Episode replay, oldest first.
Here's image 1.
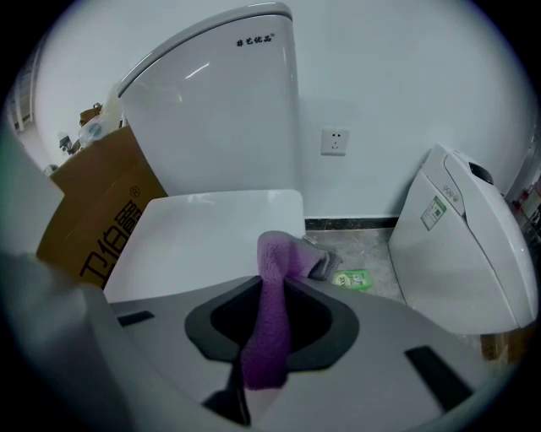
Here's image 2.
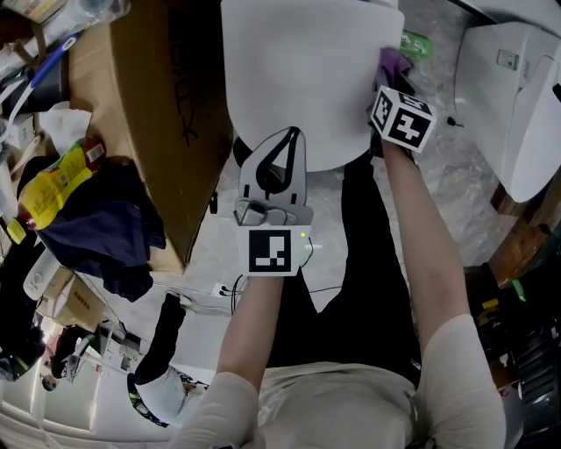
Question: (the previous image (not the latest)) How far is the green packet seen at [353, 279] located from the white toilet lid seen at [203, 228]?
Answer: 55.4 centimeters

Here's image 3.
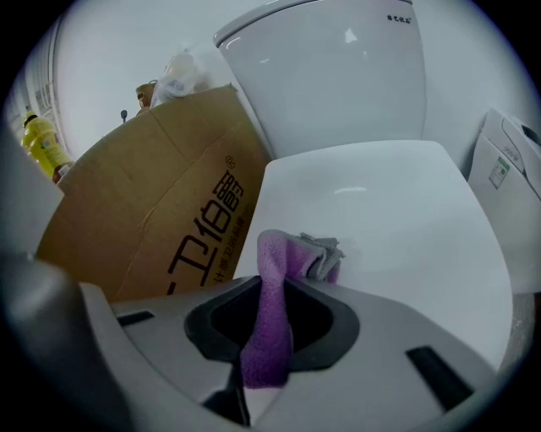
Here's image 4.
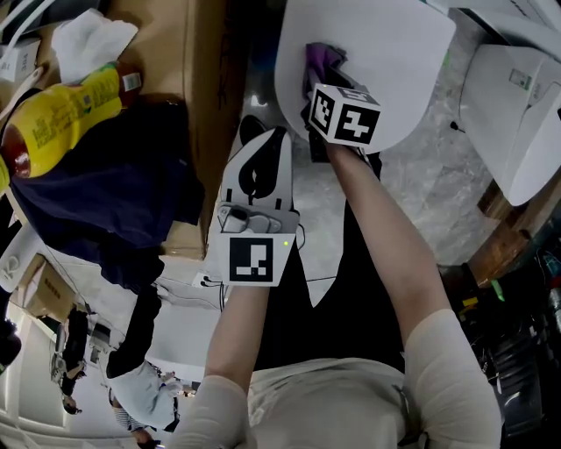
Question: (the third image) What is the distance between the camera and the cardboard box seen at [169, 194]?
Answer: 17.2 centimeters

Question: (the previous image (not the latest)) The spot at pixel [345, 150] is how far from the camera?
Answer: 18.7 centimeters

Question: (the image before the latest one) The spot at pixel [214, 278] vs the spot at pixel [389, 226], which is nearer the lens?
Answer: the spot at pixel [389, 226]

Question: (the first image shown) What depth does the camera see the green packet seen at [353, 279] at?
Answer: 43.0 centimeters

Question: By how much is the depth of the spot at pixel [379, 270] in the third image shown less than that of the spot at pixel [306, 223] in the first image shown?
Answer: 52.8 centimeters

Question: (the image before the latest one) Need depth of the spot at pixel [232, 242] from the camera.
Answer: 29.0 centimeters

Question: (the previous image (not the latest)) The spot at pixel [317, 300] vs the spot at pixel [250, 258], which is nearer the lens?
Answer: the spot at pixel [317, 300]

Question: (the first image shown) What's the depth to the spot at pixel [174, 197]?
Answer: 23.3 centimeters

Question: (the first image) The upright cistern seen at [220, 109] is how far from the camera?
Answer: 15.0 centimeters

